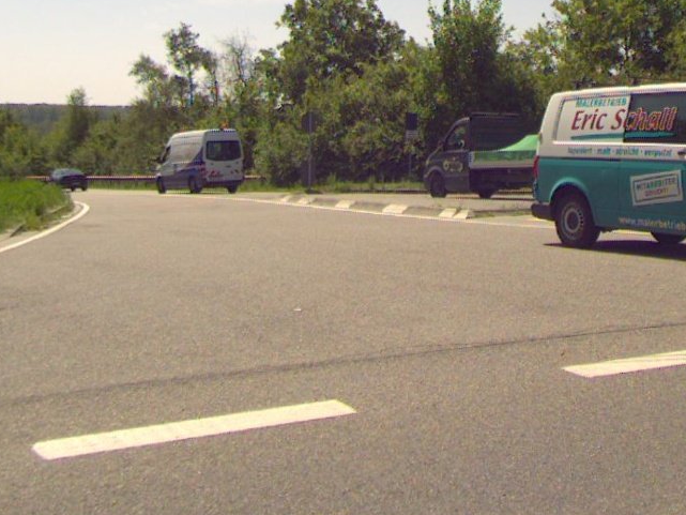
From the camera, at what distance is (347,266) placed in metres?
10.2

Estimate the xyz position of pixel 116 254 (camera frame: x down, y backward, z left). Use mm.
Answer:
(-52, -11547, 2425)

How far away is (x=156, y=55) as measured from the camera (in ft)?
233

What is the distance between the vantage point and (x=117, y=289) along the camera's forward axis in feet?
29.5

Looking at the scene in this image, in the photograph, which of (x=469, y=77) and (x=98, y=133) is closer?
(x=469, y=77)

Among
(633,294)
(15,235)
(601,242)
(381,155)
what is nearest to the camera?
(633,294)

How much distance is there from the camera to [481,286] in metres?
8.91

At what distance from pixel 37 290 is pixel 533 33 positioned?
3762cm

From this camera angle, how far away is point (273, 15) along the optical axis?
55.4 m

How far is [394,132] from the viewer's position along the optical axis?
137ft

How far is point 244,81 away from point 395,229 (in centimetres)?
4261

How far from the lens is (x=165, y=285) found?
9058 mm

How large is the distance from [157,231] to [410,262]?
16.9ft

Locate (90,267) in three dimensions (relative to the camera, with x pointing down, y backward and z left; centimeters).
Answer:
(6, -1057, 247)

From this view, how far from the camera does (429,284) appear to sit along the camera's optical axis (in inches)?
348

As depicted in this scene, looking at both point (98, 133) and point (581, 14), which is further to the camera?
point (98, 133)

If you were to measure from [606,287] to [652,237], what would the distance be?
4721 millimetres

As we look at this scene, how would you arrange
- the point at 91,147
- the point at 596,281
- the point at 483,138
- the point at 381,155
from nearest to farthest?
the point at 596,281 < the point at 483,138 < the point at 381,155 < the point at 91,147

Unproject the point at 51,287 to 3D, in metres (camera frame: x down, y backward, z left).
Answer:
(0.21, -8.94, 2.39)

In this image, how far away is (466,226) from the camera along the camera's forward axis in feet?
49.4

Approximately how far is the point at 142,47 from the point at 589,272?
2521 inches

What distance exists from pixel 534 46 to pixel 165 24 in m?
35.3

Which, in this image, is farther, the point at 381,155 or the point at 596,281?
the point at 381,155
